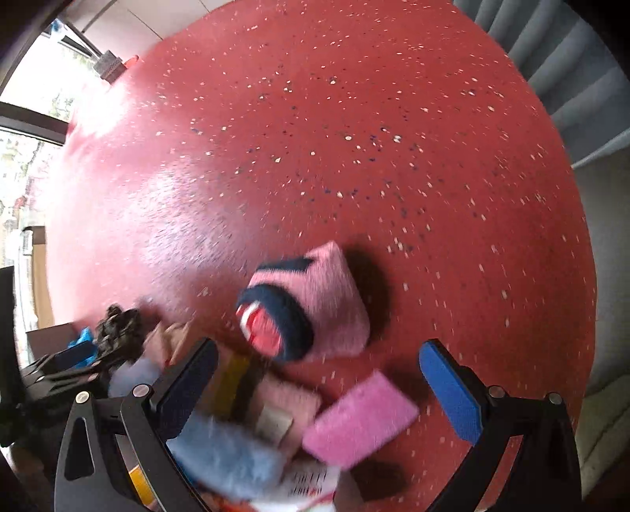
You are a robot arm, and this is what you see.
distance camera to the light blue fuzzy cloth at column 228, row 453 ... 111 millimeters
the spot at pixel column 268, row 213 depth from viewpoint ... 154 millimeters
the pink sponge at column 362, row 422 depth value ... 129 millimeters
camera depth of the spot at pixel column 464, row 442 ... 139 millimeters
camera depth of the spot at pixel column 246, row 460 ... 111 millimeters
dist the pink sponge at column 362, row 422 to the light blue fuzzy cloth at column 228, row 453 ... 87 millimeters
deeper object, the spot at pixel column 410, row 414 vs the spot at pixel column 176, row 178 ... The spot at pixel column 176, row 178
